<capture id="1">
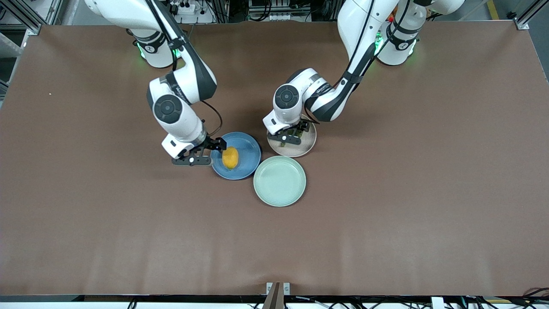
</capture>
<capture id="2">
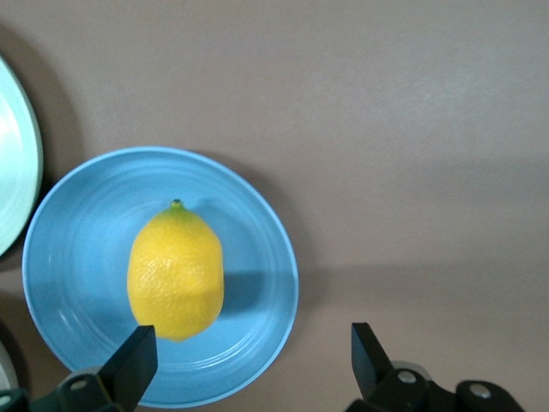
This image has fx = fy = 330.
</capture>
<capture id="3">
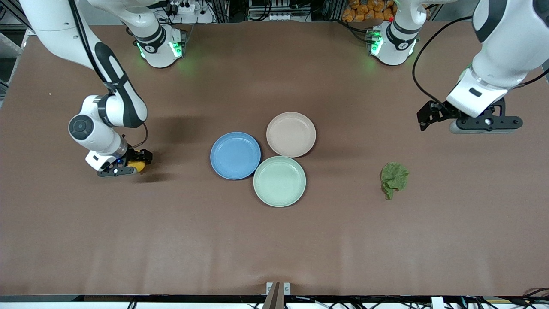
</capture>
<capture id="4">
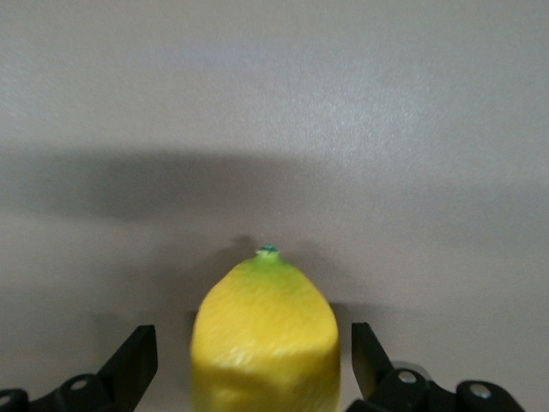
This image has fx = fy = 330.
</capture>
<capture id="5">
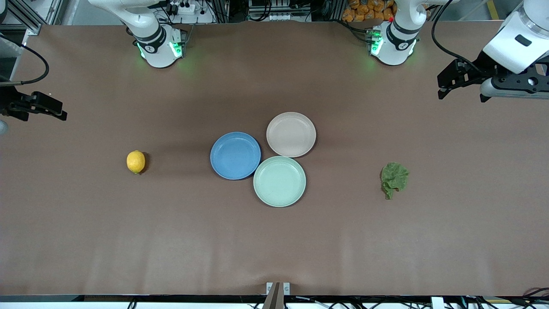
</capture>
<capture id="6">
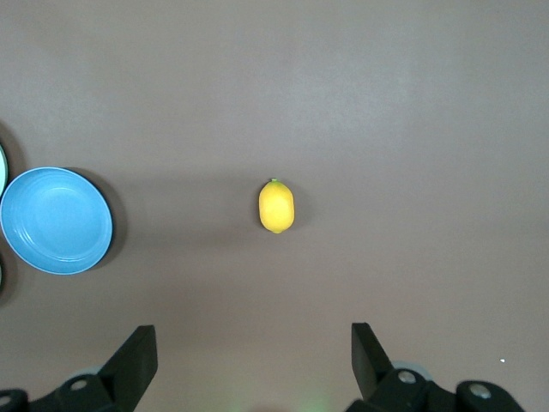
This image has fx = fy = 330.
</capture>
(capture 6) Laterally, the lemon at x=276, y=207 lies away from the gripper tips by 1.5 cm right.
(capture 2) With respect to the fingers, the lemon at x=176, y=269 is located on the left.
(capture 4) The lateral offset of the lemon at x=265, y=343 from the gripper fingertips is 0.7 cm right.
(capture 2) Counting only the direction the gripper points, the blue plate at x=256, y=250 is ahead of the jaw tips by 8.1 cm.
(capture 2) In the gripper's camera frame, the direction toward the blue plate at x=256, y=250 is up.
